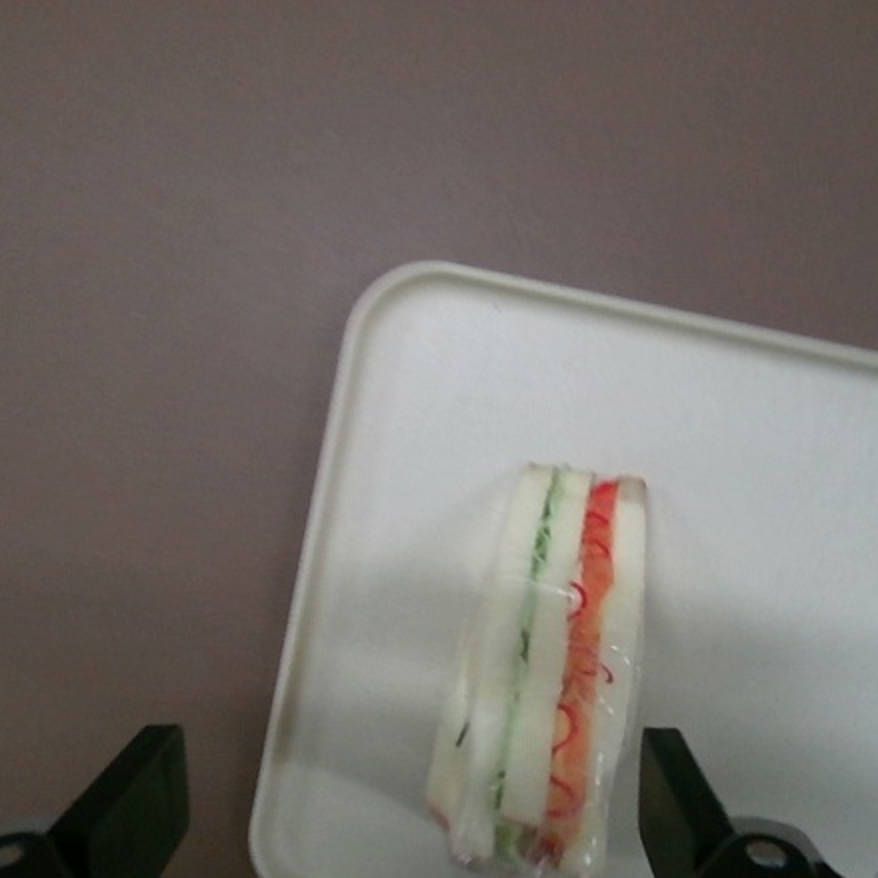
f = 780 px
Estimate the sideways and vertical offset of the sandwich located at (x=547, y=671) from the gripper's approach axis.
It's 0.035 meters to the right and 0.020 meters down in the gripper's frame.
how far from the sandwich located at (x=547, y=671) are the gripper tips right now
My estimate: 0.094 meters.
